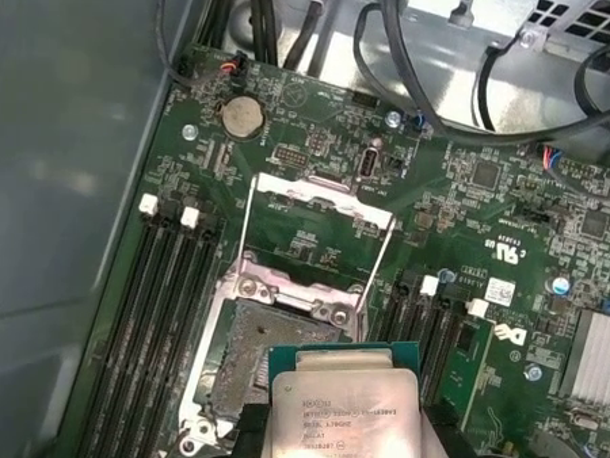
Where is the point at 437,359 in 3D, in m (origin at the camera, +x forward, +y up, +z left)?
(0.257, -0.062, -0.063)

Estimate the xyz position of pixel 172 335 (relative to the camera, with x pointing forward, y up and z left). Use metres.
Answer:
(0.264, -0.052, 0.064)

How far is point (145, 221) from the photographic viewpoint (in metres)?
0.257

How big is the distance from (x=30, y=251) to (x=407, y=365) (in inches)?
5.39

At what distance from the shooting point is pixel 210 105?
269 millimetres

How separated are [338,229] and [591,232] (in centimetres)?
12.5

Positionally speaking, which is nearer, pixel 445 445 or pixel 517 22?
pixel 445 445

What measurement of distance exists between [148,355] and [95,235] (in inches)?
2.49

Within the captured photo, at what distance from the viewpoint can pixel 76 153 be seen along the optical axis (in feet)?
0.670

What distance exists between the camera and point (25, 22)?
0.479 ft

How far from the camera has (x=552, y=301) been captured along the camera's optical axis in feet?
0.840

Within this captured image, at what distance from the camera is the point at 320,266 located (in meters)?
0.264

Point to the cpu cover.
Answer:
[317, 189]

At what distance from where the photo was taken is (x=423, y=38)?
0.921 ft

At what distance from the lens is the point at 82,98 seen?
0.637 ft

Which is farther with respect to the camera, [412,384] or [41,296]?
[41,296]

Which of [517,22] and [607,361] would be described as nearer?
[517,22]

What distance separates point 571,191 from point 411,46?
0.361 feet
